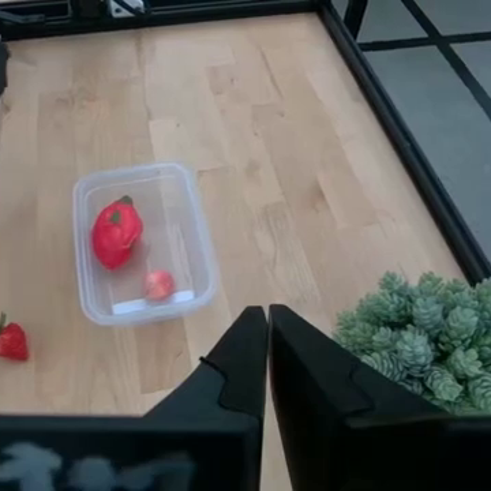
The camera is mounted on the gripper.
### Viewed in portrait after an anticlockwise quarter-turn, does the red fruit at x=117, y=227 lie toward the bottom or top?
bottom

### Would pushing the small strawberry at x=6, y=338 to the left, as seen from the camera, move it toward the red fruit at x=117, y=227?
no

### Relative to the small strawberry at x=6, y=338, is steering to the left a move away from or toward it?
toward

